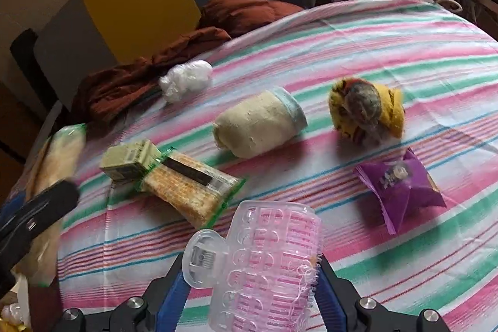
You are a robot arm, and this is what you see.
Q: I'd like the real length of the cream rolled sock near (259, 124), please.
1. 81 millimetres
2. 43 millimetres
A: 1
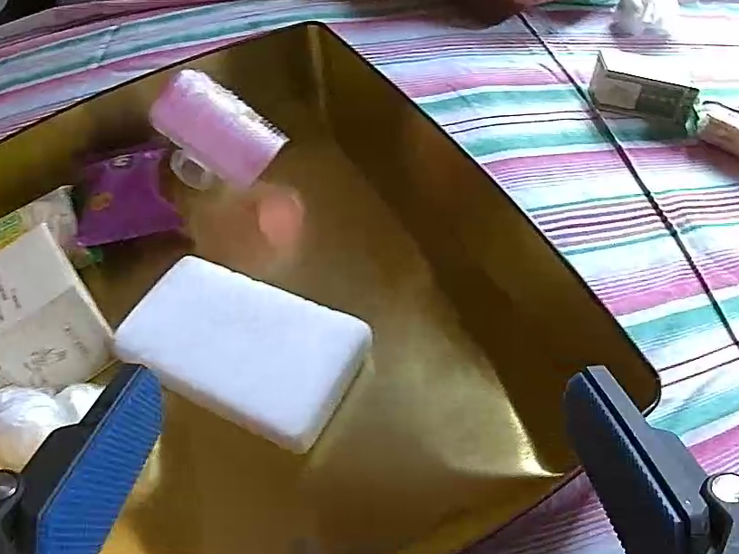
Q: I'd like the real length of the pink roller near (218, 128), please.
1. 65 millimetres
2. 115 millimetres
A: 1
